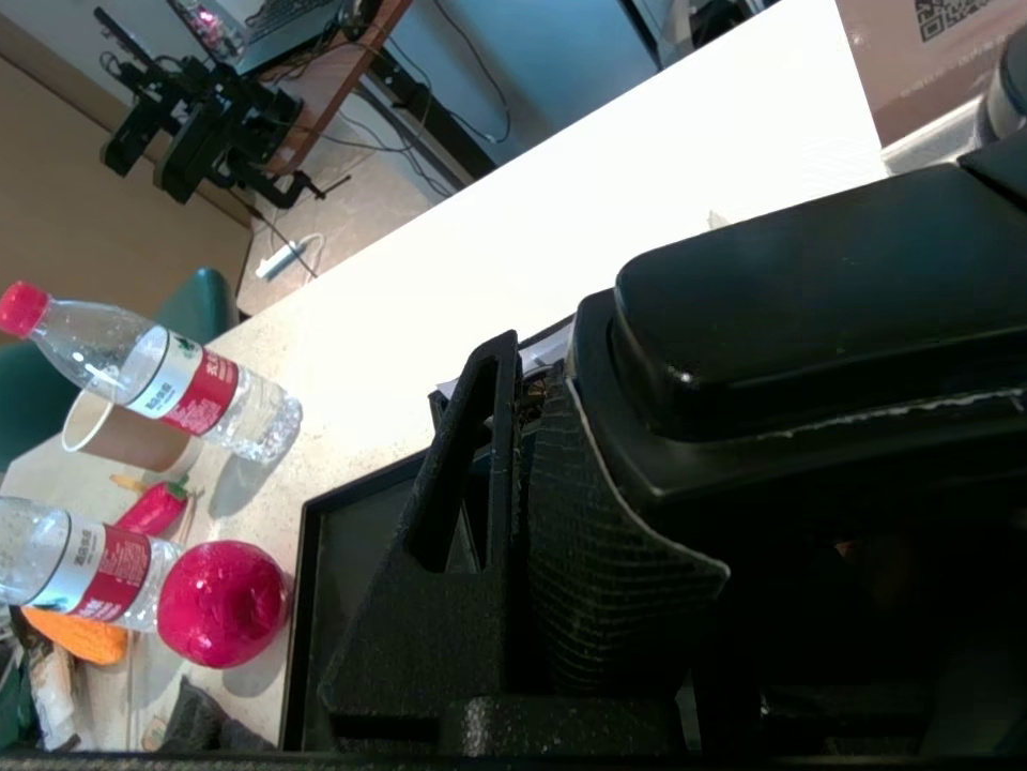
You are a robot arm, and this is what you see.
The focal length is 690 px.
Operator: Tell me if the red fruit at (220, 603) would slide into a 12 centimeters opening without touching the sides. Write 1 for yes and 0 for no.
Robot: 1
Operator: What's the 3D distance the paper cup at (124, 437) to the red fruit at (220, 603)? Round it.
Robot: Approx. 0.24 meters.
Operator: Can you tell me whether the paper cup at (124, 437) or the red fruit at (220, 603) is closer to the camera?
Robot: The red fruit.
